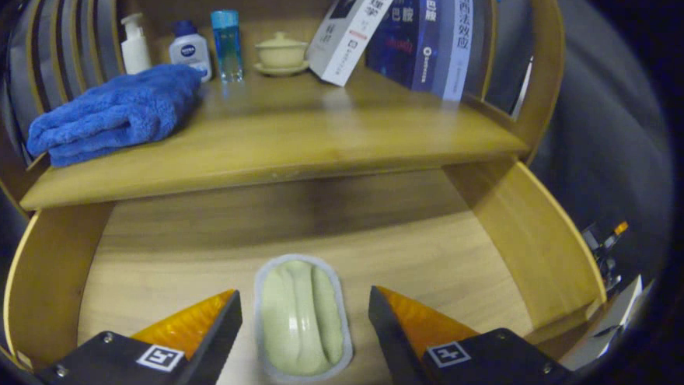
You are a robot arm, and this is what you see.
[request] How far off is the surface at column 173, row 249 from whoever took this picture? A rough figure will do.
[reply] 9 inches
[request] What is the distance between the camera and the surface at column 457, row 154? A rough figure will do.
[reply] 8 inches
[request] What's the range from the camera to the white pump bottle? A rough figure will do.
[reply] 9 inches
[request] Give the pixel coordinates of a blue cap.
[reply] column 185, row 28
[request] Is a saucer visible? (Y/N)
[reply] Y
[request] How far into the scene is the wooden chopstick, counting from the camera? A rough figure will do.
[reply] Can't see any wooden chopstick
